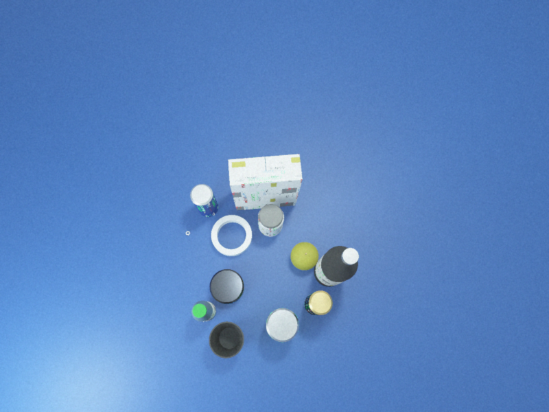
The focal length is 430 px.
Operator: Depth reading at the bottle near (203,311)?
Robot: 960mm.
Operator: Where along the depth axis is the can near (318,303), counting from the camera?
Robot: 963mm.
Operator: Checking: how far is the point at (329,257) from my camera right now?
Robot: 916mm.
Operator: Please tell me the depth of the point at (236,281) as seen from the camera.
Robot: 1069mm.
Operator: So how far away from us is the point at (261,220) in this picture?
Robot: 1029mm.
